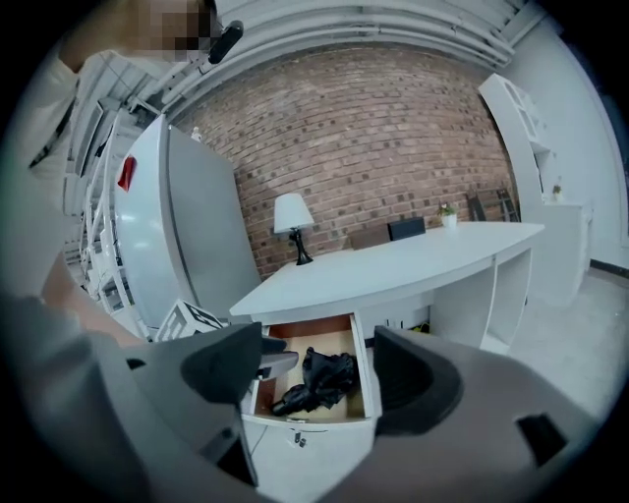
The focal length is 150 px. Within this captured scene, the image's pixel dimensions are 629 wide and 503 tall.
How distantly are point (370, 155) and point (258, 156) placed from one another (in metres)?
0.718

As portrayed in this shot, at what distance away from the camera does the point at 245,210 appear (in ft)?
3.039

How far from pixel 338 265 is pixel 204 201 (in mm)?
648

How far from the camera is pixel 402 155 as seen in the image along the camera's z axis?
2.491 ft

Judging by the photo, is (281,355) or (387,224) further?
(387,224)

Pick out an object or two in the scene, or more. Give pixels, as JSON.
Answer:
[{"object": "umbrella", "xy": [319, 382]}, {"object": "drawer", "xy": [309, 416]}]

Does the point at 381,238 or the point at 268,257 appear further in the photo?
the point at 268,257

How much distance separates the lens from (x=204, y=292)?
462 millimetres

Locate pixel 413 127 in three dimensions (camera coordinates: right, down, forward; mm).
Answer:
(662, -843, 709)

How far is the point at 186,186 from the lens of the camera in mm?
447

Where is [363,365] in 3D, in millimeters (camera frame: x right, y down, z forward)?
(119, 283, 305)

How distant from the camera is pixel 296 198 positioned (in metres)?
0.702

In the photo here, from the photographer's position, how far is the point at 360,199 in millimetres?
839

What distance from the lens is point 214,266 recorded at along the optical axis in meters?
0.549

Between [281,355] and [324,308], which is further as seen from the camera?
[324,308]

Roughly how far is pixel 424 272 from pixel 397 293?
0.290 feet

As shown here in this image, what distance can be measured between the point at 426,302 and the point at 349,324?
27.05 inches

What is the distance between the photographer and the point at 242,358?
0.063 meters
